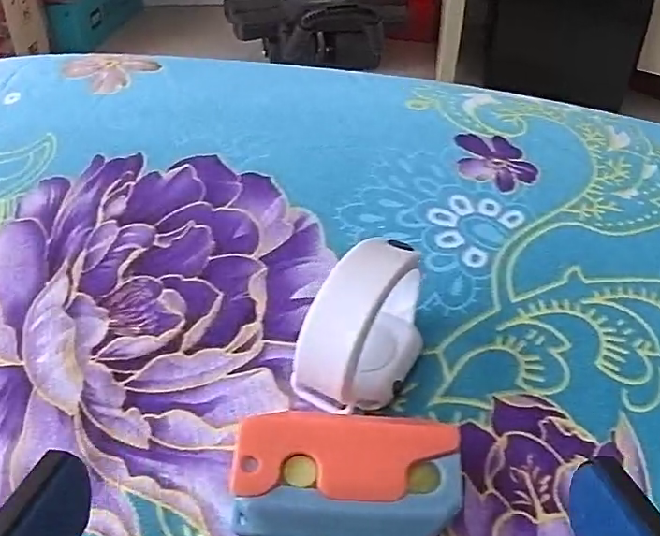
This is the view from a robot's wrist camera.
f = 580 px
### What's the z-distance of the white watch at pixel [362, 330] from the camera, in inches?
6.9 in.

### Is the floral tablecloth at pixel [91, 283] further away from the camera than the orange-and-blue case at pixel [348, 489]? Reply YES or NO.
YES

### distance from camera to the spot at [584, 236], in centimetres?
That's 25.4 cm.

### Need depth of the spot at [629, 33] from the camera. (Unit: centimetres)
Looks like 103.4 cm.

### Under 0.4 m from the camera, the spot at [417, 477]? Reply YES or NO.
YES

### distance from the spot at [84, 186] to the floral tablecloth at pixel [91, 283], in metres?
Close to 0.072 m.

